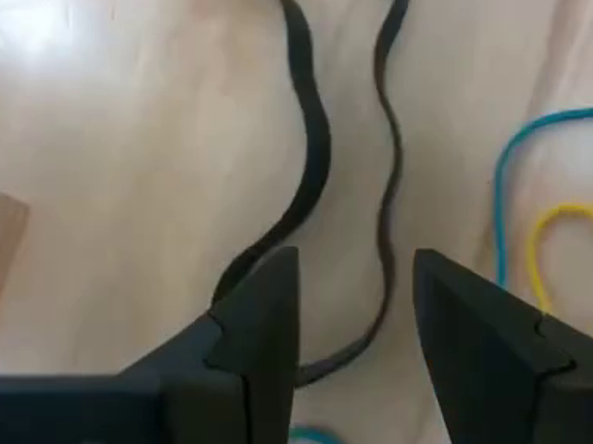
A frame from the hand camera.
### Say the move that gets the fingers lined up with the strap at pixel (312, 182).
Left 1.0 centimetres, up 0.6 centimetres

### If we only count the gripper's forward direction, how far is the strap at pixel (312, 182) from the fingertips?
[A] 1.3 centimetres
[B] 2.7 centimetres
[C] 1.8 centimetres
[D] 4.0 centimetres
[D] 4.0 centimetres

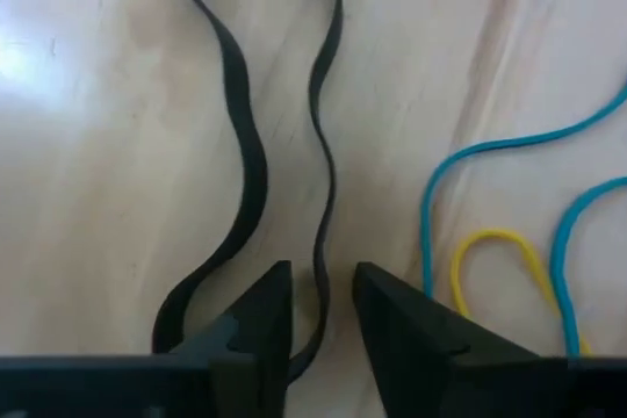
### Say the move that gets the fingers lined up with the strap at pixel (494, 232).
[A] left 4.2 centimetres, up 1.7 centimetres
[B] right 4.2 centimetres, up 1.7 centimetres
[B] right 4.2 centimetres, up 1.7 centimetres

